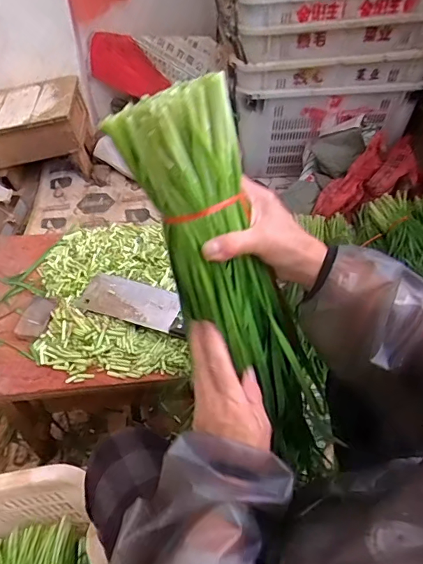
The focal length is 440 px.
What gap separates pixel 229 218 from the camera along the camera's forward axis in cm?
39.9

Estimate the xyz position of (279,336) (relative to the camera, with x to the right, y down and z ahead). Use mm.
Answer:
(73, 58, 469)

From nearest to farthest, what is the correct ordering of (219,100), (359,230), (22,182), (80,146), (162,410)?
1. (219,100)
2. (162,410)
3. (359,230)
4. (80,146)
5. (22,182)

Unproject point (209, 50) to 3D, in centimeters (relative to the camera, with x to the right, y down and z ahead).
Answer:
(-0.6, -83.7, 157.6)

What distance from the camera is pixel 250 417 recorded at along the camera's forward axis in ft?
1.385

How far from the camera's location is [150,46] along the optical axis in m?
1.681

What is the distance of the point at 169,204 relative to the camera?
0.376m

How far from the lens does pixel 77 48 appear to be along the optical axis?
1.769m

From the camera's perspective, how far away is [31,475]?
0.600 m

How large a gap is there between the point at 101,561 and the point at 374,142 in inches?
57.07

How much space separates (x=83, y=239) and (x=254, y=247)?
60.4 cm

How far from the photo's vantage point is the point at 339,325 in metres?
0.440

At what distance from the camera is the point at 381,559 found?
0.281m

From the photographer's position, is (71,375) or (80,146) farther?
(80,146)

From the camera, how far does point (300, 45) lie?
4.320 ft

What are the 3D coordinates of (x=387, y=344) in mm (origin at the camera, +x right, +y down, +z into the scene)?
(169, 60, 420)

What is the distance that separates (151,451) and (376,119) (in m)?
1.383

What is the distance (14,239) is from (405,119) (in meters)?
1.302

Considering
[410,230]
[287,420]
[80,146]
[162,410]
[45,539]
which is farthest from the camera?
[80,146]

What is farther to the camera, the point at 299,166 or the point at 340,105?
the point at 299,166

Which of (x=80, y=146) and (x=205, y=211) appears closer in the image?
(x=205, y=211)

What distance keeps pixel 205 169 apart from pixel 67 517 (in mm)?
644

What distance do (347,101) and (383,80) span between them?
0.394 ft
